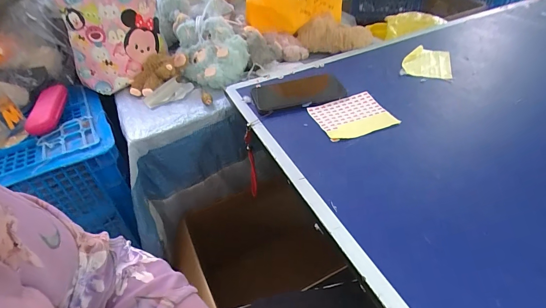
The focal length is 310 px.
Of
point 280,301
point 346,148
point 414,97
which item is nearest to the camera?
point 280,301

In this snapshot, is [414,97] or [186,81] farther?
[186,81]

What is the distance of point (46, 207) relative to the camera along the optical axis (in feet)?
0.94

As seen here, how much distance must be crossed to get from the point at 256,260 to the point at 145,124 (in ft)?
2.05

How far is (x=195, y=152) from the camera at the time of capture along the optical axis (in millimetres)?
636

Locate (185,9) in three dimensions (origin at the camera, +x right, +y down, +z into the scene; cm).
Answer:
(-21.2, -35.1, 75.0)

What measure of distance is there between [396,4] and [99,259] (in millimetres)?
1734

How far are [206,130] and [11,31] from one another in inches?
17.28

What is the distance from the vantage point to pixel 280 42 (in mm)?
721

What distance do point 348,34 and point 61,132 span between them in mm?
634

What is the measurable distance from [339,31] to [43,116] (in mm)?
631

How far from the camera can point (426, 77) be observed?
600mm

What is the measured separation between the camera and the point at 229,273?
1059 mm

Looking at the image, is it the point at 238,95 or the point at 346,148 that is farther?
the point at 238,95

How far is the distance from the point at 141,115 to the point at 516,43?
825 mm

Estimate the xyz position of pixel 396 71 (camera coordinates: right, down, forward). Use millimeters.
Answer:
(248, -164, 618)

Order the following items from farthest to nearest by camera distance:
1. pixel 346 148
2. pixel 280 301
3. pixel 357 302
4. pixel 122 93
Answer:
1. pixel 122 93
2. pixel 346 148
3. pixel 280 301
4. pixel 357 302

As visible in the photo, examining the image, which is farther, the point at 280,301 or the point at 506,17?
the point at 506,17

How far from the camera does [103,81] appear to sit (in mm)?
638

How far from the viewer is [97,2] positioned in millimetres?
557

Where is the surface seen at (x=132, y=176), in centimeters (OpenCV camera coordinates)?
(-25.9, 4.2, 56.8)

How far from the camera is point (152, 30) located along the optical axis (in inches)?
25.56

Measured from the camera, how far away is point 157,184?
63.7cm
